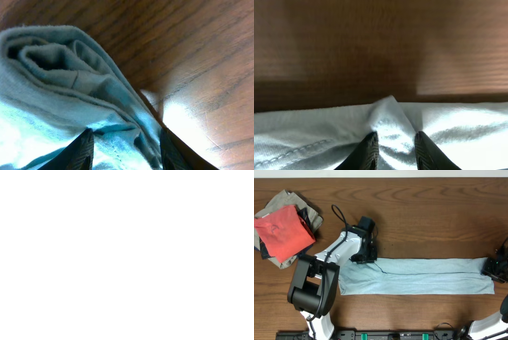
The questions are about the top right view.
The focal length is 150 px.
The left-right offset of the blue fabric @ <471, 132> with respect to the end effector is five centimetres to the right.
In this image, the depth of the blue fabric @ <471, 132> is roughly ten centimetres.
